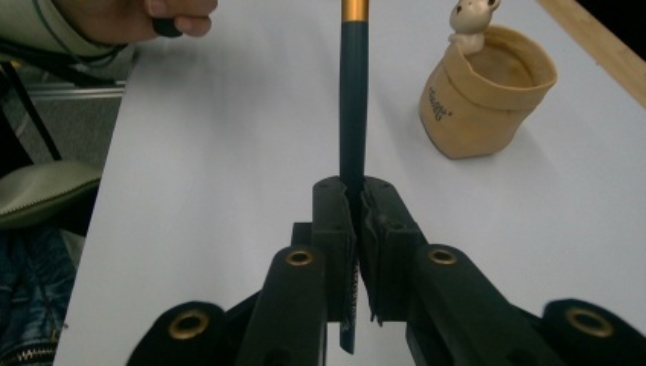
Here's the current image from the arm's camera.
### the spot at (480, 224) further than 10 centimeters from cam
yes

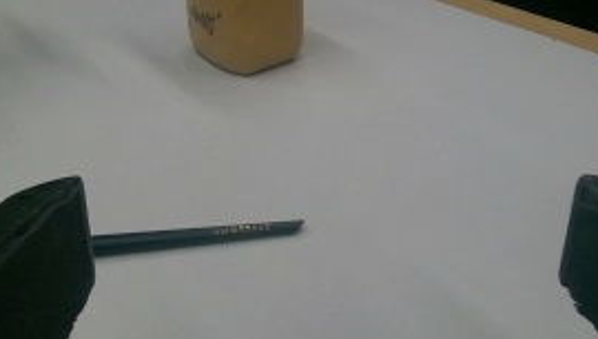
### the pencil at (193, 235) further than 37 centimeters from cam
no

